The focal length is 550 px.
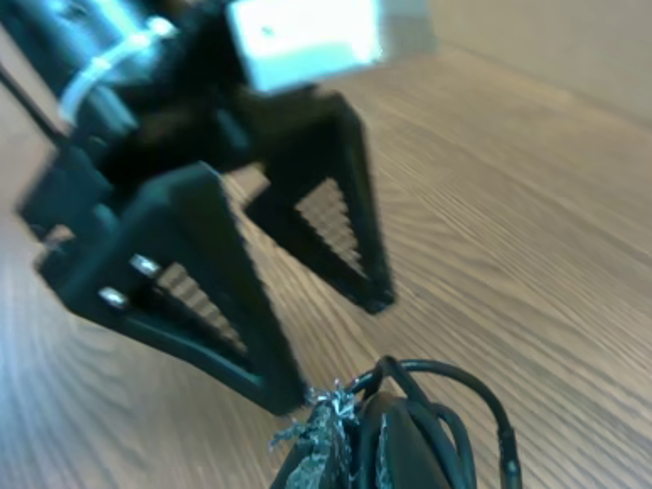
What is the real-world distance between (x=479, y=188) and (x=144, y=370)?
12.84 inches

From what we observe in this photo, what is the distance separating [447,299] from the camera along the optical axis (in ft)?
1.340

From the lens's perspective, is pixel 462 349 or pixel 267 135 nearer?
pixel 267 135

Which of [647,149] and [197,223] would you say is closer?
[197,223]

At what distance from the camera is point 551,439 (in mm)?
309

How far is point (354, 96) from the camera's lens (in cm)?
71.2

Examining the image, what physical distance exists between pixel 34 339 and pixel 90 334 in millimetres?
51

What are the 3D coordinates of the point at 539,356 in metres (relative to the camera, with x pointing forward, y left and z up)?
(0.353, -0.142, -0.074)

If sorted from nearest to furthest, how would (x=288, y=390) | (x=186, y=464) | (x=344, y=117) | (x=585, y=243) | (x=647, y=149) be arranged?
(x=288, y=390) < (x=344, y=117) < (x=186, y=464) < (x=585, y=243) < (x=647, y=149)

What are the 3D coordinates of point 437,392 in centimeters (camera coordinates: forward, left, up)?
(34.8, -7.2, -9.4)

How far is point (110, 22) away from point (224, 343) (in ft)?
0.342

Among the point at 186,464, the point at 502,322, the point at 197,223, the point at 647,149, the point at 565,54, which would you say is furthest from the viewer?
the point at 565,54

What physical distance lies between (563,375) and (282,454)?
7.23 inches

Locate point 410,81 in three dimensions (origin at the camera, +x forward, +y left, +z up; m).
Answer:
(0.709, -0.112, 0.215)

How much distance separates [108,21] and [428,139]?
1.508ft

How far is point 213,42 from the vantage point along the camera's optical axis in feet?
0.534

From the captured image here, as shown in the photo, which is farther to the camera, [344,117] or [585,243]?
[585,243]

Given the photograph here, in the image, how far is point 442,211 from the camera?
490 mm

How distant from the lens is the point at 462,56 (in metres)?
0.736

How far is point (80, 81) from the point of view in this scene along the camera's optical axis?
0.169 m

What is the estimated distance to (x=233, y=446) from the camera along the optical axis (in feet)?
1.174

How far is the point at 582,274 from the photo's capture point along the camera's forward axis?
39.6cm

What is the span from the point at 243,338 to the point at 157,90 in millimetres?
75
